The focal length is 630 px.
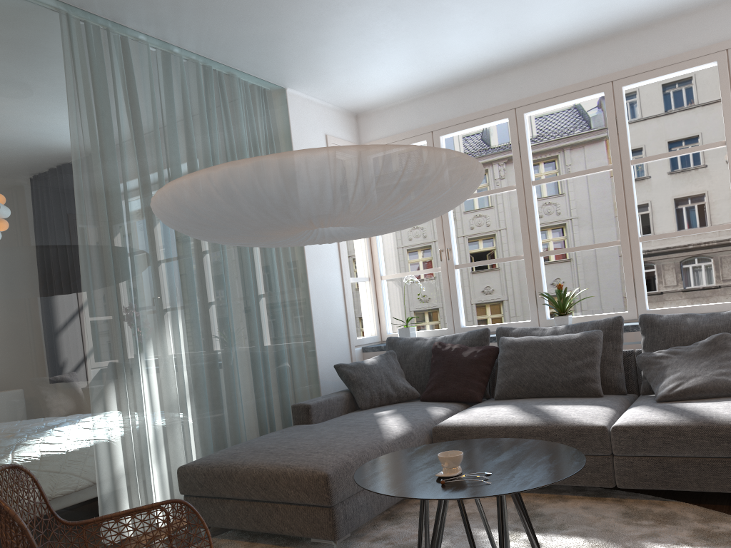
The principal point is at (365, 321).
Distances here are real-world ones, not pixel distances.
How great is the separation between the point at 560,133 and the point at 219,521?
6072cm

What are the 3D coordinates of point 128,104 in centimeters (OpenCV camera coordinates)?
(-129, -118, 343)

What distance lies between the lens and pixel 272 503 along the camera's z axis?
293 cm

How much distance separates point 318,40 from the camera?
12.8ft

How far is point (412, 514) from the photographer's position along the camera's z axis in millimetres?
3276

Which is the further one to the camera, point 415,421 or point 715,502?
point 415,421

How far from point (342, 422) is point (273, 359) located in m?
0.74

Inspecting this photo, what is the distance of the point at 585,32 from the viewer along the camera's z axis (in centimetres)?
424

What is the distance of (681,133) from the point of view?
52.7 m

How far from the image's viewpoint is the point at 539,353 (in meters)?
3.93

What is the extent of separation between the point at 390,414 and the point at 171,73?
241cm

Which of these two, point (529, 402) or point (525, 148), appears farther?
point (525, 148)

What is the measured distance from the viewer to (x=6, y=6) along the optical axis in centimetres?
290

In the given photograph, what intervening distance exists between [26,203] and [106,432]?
115cm

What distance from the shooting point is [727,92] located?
399 cm

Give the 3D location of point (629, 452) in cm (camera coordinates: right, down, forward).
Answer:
(126, 62, 300)

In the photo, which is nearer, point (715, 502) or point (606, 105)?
point (715, 502)

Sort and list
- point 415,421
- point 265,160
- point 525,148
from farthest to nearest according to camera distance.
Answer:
point 525,148 > point 415,421 > point 265,160

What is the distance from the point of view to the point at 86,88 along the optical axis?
10.6ft

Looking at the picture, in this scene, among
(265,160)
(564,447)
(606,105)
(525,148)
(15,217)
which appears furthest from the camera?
(525,148)

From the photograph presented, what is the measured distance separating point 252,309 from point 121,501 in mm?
1449

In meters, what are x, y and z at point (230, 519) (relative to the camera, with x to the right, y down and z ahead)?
(-0.65, 0.96, 3.06)

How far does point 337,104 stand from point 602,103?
188 ft
